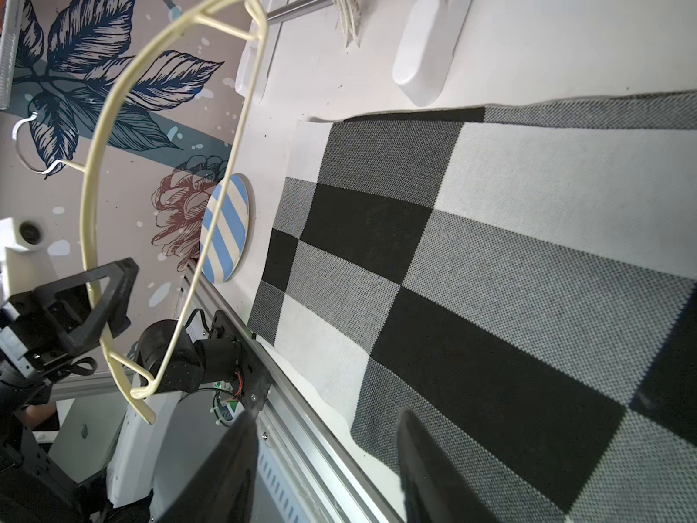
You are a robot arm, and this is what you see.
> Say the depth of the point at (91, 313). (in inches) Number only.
9.3
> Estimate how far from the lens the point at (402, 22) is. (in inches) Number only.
13.2
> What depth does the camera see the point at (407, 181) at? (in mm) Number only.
303
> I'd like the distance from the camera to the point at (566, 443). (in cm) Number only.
20.4
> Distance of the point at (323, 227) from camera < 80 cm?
yes
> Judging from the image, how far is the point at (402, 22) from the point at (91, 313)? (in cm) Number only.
42.0
